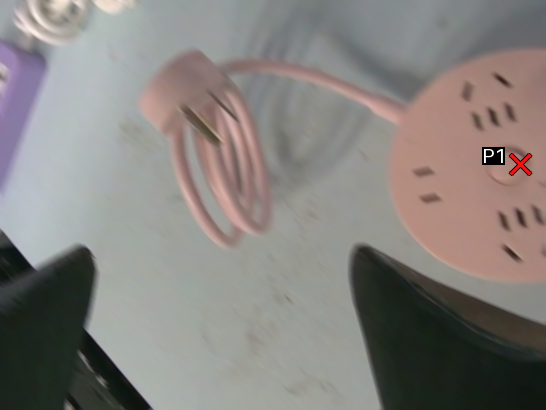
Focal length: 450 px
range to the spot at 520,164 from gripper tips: 14 centimetres
